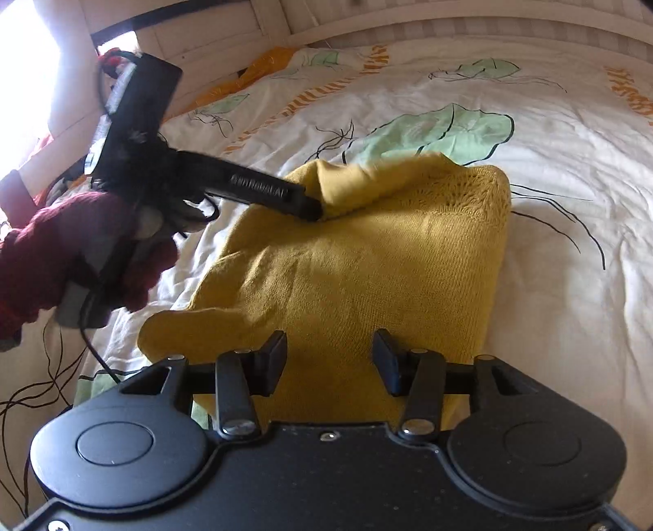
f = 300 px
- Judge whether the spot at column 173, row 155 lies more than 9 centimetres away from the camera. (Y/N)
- Y
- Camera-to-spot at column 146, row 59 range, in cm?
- From the viewpoint of this photo, the spot at column 146, row 59 is 12.2 centimetres away.
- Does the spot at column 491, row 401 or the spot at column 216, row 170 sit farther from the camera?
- Of the spot at column 491, row 401 and the spot at column 216, row 170, the more remote from the camera is the spot at column 216, row 170.
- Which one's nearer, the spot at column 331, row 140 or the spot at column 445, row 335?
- Depth-wise, of the spot at column 331, row 140 and the spot at column 445, row 335, the nearer is the spot at column 445, row 335.
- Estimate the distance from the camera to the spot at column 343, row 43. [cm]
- The camera is separated from the spot at column 343, row 43 by 103.6 centimetres.
